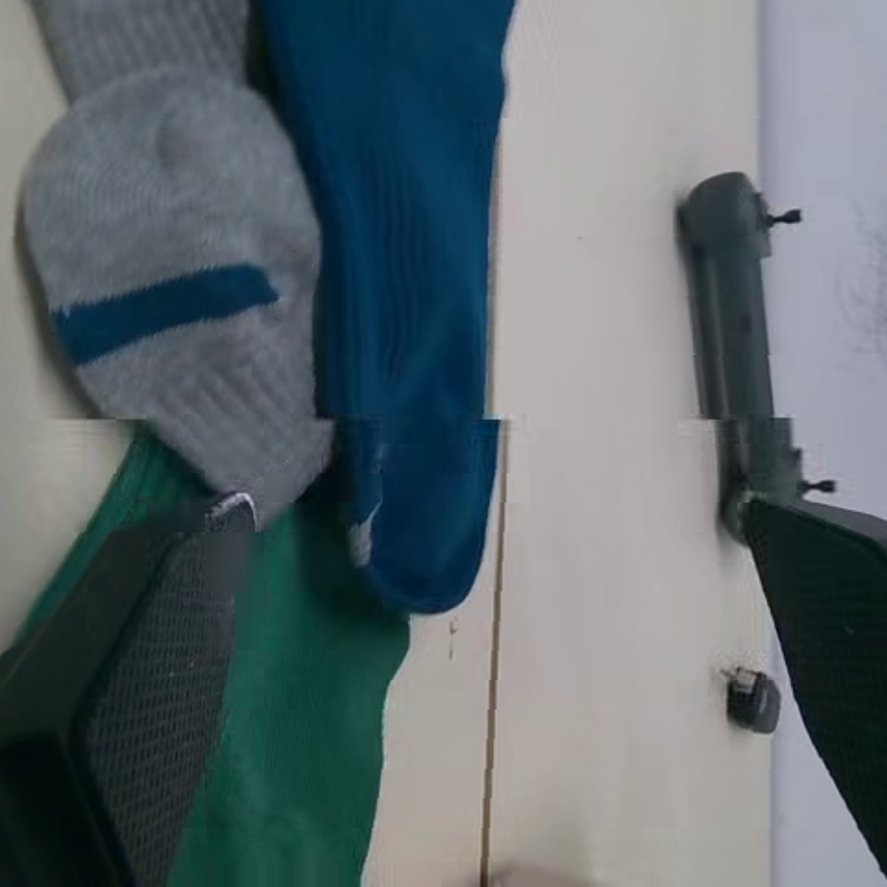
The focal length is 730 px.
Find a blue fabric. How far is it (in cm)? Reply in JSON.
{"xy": [98, 328], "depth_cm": 11.1}
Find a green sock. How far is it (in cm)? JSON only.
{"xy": [283, 812], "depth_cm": 14.4}
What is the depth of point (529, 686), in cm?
24.6
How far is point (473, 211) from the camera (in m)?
0.190
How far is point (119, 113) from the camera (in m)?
0.117
